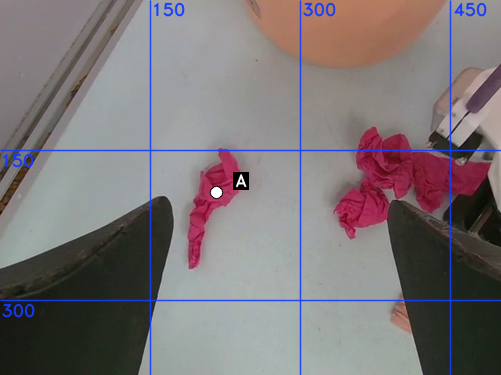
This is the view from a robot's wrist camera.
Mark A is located 18.2cm from the end effector's fingertips.
